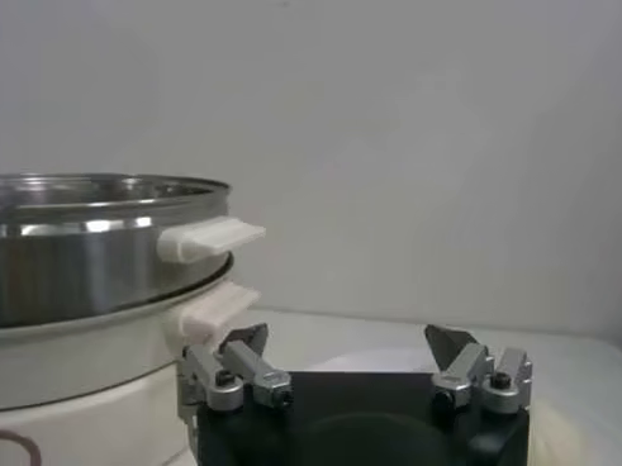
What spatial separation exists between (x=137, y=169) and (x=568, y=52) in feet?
2.12

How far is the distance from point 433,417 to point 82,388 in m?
0.24

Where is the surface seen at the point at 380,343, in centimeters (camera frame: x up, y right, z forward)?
(-14.9, 9.4, 55.9)

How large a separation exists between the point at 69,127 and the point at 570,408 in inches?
31.49

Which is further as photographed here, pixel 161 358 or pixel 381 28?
pixel 381 28

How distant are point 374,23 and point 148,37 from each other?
1.107ft

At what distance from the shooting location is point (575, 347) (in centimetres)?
55.3

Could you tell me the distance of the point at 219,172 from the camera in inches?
25.96

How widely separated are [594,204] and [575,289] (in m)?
0.12

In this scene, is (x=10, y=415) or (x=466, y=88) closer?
(x=10, y=415)

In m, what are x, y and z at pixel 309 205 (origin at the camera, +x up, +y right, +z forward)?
(0.041, -0.001, 0.643)

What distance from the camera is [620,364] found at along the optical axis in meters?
0.51

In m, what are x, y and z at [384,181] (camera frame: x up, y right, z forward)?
(0.075, 0.108, 0.614)

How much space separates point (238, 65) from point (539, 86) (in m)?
0.42

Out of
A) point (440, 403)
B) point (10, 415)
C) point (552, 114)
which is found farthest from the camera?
point (552, 114)

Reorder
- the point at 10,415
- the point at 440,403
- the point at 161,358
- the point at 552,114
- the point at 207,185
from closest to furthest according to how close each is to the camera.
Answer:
1. the point at 440,403
2. the point at 10,415
3. the point at 161,358
4. the point at 207,185
5. the point at 552,114

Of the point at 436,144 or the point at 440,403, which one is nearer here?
the point at 440,403

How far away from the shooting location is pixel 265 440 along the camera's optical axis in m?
0.13

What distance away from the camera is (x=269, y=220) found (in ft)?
2.16

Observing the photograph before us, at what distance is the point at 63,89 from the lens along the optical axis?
0.69 m

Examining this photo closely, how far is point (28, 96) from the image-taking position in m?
0.70

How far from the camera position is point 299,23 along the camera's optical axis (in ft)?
1.95

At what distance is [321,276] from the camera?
66.0 centimetres
